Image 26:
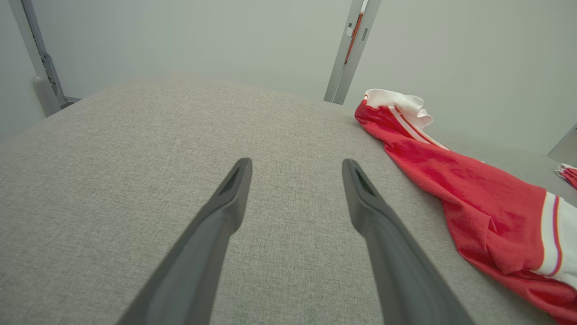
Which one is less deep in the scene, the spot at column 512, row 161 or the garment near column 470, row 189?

garment near column 470, row 189

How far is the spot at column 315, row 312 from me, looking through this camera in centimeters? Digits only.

16.7

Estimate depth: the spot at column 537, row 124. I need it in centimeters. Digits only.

82.1

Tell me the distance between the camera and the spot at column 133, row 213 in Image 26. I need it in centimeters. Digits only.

19.2

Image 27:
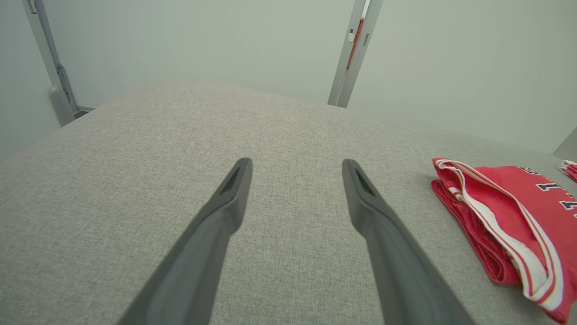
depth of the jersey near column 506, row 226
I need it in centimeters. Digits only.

22.3

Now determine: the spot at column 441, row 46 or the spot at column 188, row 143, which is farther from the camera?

spot at column 441, row 46

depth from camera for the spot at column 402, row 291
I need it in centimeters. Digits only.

5.7

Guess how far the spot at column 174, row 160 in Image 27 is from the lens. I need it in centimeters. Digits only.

25.8

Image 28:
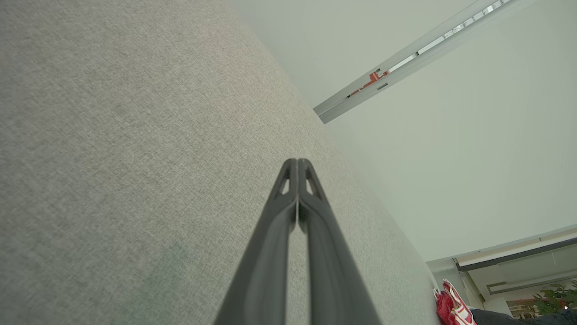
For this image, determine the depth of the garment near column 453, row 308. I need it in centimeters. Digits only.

48.8

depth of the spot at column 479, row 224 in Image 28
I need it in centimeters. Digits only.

95.0

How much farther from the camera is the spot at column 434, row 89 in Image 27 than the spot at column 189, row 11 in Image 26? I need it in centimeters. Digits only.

11.2

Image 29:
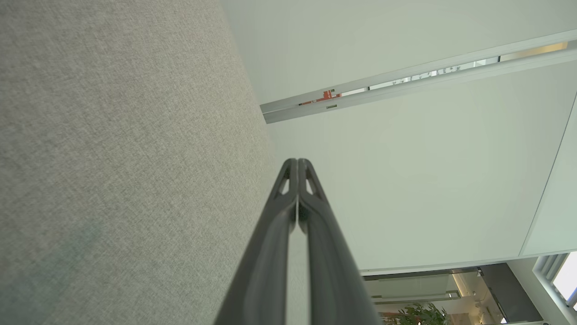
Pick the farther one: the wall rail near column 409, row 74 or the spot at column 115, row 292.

wall rail near column 409, row 74

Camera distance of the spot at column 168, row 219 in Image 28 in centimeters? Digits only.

15.1

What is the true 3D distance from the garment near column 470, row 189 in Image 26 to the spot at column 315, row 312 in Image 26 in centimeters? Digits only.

21.8

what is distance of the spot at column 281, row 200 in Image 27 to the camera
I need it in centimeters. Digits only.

23.8

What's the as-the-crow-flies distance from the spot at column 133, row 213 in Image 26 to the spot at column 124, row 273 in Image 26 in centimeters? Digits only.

5.1

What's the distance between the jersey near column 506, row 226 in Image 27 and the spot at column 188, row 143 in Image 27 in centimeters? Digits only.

37.1

